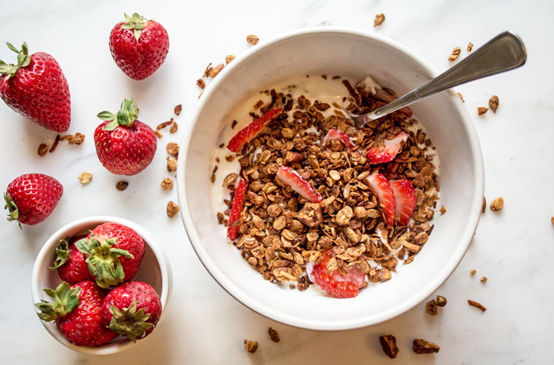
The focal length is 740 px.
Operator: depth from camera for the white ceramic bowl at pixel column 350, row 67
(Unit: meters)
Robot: It's roughly 0.425 meters from the lens.
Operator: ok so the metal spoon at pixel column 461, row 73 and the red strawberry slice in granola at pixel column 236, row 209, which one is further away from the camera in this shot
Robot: The red strawberry slice in granola, it's more distant.
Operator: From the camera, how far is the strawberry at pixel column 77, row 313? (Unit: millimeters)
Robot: 397 millimeters from the camera.
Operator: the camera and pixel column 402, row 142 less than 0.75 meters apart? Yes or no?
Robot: Yes.
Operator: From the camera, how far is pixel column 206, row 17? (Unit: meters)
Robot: Close to 0.443 meters.
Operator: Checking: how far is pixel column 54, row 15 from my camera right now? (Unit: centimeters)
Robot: 45.0 centimeters from the camera.
